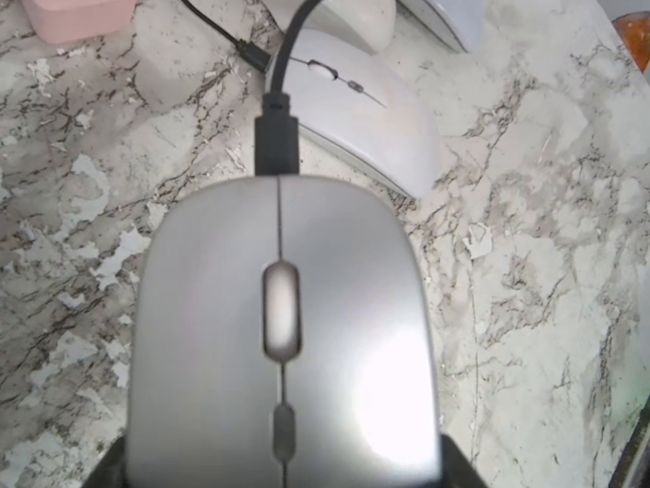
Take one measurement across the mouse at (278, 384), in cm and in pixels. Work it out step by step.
True size ≈ 5.0 cm
Endpoints: (129, 384), (434, 384)
Size in the image = 434 − 129 = 305 px
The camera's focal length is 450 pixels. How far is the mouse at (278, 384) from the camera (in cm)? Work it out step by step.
Depth = focal length × true size / size in the image = 450 × 5.0 / 305 = 7.4 cm
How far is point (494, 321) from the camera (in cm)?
26.5
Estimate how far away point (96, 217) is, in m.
0.19
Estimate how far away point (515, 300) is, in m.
0.28
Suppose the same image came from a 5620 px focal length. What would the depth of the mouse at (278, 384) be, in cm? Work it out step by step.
Depth = focal length × true size / size in the image = 5620 × 5.0 / 305 = 92.1 cm
